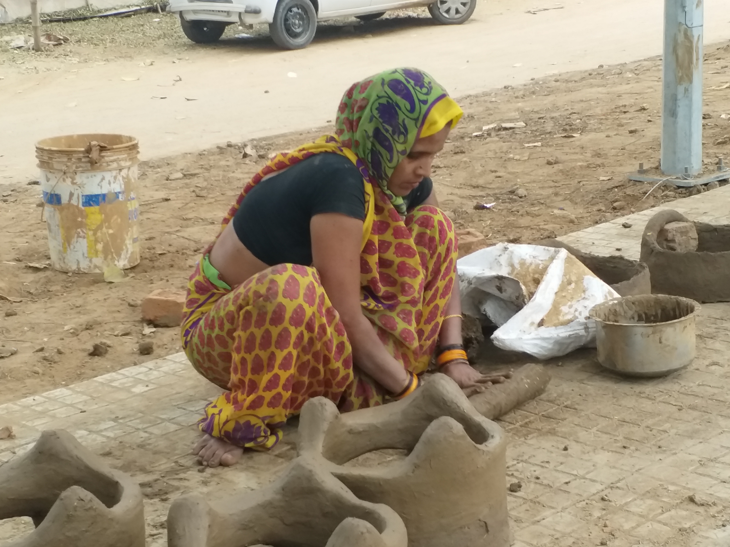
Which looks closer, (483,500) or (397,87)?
(483,500)

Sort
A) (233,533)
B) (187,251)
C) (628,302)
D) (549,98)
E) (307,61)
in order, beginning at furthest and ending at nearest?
(307,61)
(549,98)
(187,251)
(628,302)
(233,533)

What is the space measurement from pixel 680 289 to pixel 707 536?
1866 mm

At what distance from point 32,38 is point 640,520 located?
14936mm

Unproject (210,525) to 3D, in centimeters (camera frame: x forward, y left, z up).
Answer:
(227, 34, -56)

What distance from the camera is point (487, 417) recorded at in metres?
3.05

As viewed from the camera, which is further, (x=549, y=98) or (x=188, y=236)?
(x=549, y=98)

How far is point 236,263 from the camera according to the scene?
127 inches

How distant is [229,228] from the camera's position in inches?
129

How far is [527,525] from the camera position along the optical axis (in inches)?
105

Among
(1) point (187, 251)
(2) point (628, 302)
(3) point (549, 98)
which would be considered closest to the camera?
(2) point (628, 302)

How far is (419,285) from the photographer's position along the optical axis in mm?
3333

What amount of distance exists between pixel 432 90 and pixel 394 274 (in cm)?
63

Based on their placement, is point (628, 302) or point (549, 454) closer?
point (549, 454)

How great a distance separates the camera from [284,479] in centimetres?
240

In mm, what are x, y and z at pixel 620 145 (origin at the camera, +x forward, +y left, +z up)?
(7883, -1994, 1002)

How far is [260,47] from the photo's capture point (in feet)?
48.5

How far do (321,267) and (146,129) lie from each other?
703cm

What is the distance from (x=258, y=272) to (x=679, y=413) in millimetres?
1418

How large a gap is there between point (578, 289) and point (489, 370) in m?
0.46

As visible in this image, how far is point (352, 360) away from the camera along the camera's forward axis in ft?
10.4

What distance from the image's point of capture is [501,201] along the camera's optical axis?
6.72 m

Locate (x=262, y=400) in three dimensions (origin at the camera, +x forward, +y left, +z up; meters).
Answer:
(3.05, 0.31, -0.38)
